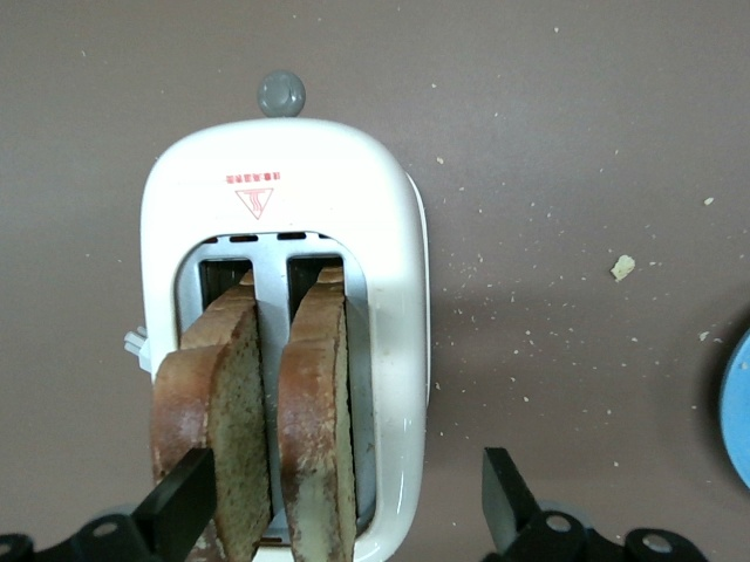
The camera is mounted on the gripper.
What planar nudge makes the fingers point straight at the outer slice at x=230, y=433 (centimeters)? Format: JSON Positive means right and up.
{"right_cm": -4.6, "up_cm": 0.6}
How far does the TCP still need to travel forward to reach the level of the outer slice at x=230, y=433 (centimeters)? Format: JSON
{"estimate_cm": 0.7}
